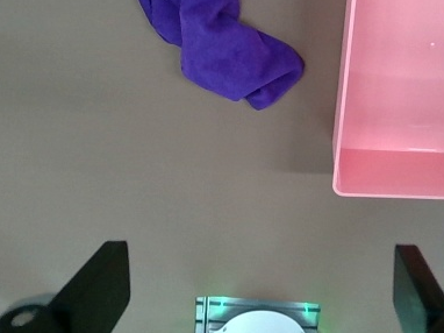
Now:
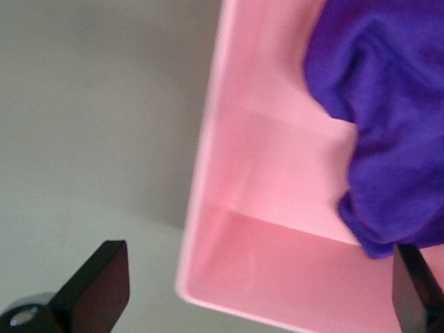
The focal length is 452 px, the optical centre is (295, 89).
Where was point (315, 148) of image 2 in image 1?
[389, 87]
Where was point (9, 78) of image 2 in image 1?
[173, 86]
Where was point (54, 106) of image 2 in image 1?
[206, 99]
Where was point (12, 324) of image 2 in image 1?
on the gripper
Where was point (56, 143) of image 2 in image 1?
[208, 127]
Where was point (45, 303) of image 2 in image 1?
on the gripper
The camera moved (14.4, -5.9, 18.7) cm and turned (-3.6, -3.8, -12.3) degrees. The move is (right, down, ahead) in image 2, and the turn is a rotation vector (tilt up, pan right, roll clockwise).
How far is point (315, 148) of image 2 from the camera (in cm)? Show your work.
Match in image 1: (389, 87)
Lens distortion: small
With the camera's turn undone = (389, 87) rotated by (3.6, 3.8, 12.3) degrees = (422, 82)
Shift in x = 422 - 315 = 107 px
Pixels from centre = 422 - 295 = 127 px
Depth = (focal length × move right - pixels from centre × move ahead) / shift = (452 × 14.4 - 127 × 18.7) / 107 = (6508.8 - 2374.9) / 107 = 4133.9 / 107 = 38.6 cm
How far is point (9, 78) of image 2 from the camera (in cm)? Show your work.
Match in image 1: (173, 86)
Lens distortion: small
With the camera's turn undone = (173, 86) rotated by (3.6, 3.8, 12.3) degrees = (210, 36)
Shift in x = 210 - 9 = 201 px
Pixels from centre = 210 - 295 = -85 px
Depth = (focal length × move right - pixels from centre × move ahead) / shift = (452 × 14.4 - (-85) × 18.7) / 201 = (6508.8 - (-1589.5)) / 201 = 8098.3 / 201 = 40.3 cm
